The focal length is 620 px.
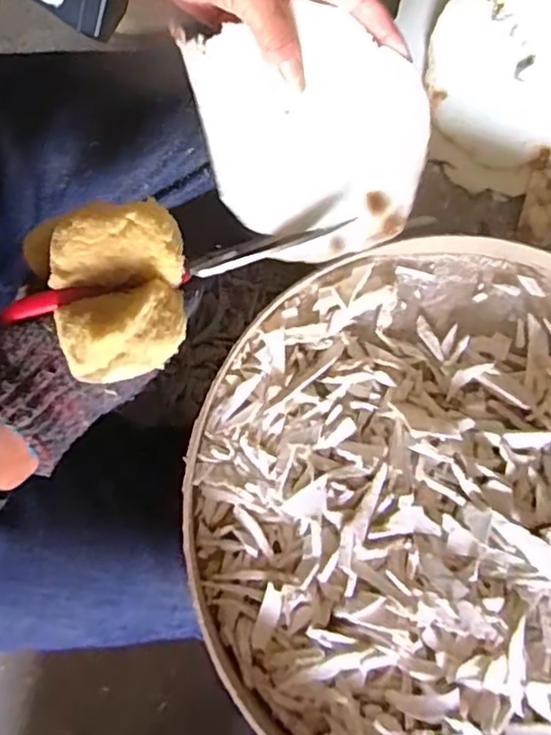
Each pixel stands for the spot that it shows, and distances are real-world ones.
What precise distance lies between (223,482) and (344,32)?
266 millimetres

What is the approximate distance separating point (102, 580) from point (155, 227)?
0.866 feet

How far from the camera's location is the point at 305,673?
1.238 feet

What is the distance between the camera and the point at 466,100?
1.292 ft

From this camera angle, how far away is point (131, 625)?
0.464m

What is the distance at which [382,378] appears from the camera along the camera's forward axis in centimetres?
39.3

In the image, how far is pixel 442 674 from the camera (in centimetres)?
37.9

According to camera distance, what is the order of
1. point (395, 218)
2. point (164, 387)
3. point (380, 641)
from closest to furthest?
point (395, 218)
point (380, 641)
point (164, 387)

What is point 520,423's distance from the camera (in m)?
0.384

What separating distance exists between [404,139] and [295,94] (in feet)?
0.217

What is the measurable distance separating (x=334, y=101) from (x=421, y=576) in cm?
26.5

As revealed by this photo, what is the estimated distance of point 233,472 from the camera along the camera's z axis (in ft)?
1.269

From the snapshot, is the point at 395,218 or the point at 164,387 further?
the point at 164,387

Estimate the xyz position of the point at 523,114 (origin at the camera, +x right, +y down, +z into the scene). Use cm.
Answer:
(16.1, -16.7, 39.0)

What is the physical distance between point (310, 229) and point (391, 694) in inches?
9.91

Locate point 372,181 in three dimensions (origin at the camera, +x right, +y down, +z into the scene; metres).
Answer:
(0.054, -0.106, 0.337)

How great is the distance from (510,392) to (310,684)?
0.194 metres

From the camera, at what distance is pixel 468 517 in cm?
37.5

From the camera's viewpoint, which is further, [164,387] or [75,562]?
[164,387]

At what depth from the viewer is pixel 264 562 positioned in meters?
0.387

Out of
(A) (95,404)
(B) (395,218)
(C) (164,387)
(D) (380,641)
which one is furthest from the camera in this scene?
(C) (164,387)

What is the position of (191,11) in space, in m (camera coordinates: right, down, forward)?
(-0.049, -0.206, 0.322)

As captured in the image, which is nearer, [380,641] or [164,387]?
[380,641]
